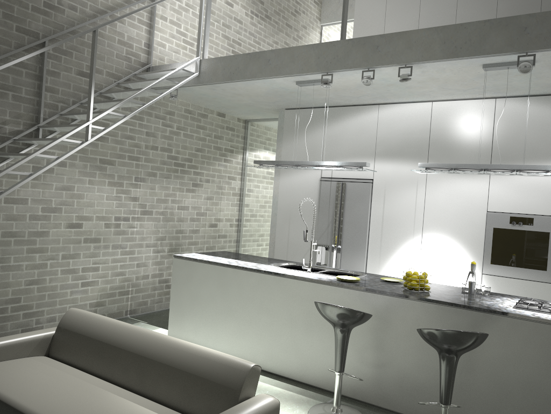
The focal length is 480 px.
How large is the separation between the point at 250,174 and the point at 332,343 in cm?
423

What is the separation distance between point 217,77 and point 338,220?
7.82 ft

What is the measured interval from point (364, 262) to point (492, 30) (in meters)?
3.11

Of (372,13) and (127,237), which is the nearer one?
(127,237)

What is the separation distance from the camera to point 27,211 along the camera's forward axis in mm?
5068

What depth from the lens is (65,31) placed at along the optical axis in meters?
5.21

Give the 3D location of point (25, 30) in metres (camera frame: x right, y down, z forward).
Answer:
(-2.58, -1.82, 4.91)

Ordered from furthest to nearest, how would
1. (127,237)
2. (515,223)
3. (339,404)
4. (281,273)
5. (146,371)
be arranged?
(127,237) > (515,223) > (281,273) > (339,404) > (146,371)

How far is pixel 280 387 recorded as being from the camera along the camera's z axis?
428cm

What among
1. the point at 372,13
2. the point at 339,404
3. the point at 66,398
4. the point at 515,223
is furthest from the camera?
the point at 372,13

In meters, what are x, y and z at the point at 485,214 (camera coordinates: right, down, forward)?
(2.35, 0.09, 5.34)

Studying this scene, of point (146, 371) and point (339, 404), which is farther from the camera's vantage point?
point (339, 404)

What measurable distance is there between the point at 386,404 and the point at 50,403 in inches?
101

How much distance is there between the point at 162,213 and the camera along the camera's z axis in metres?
6.65

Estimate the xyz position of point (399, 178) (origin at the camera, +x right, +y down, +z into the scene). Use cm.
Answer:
(153, -36, 590)

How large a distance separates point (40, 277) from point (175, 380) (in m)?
3.06

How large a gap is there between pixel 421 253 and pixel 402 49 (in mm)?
2471

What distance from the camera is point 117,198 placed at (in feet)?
19.7

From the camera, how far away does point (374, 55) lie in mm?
4531

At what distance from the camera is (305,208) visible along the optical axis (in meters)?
6.62

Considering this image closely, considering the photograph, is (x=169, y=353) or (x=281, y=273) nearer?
(x=169, y=353)

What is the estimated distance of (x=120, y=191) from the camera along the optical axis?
6042 millimetres

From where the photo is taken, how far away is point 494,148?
5308 mm
